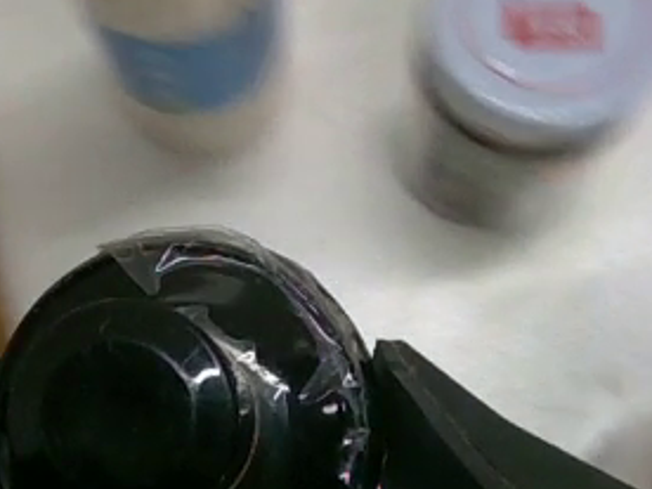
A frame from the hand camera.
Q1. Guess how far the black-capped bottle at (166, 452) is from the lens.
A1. 11.2 centimeters.

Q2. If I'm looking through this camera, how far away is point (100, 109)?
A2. 33.2 centimeters.

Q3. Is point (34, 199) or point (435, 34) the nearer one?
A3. Point (435, 34).

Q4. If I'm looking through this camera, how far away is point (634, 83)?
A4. 23.1 centimeters.

